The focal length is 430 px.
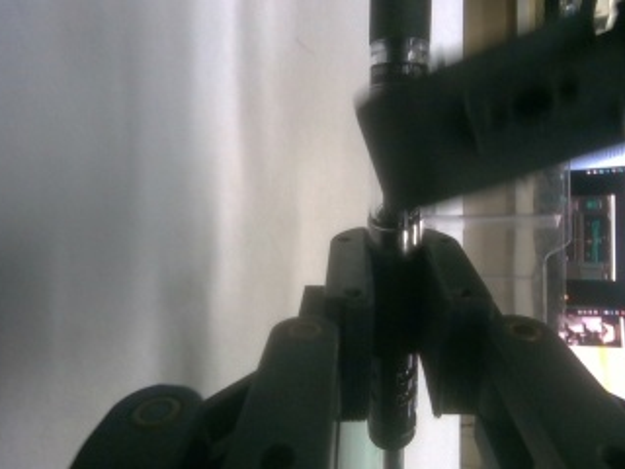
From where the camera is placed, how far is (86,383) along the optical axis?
0.09m

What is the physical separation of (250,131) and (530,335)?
0.10 meters

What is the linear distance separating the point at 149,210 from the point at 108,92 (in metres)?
0.03

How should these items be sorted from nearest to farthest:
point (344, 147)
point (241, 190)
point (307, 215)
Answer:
point (241, 190) → point (307, 215) → point (344, 147)

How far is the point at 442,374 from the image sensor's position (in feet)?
0.24

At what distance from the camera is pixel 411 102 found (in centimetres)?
5.9

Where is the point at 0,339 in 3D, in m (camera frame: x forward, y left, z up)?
(0.072, 0.050, -0.017)

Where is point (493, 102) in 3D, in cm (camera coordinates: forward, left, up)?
(6.1, -2.7, 2.0)

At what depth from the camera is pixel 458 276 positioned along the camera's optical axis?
78 mm

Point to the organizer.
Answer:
(506, 225)

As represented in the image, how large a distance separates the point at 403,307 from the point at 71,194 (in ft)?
0.22

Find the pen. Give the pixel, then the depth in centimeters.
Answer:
(399,40), 6.8 centimeters

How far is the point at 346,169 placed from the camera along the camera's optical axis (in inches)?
7.56

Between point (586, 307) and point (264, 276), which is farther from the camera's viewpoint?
point (586, 307)

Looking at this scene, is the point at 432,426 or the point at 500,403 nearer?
the point at 500,403

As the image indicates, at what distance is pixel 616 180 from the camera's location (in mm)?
1518

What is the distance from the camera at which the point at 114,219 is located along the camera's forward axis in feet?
0.29

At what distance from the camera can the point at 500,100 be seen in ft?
0.20
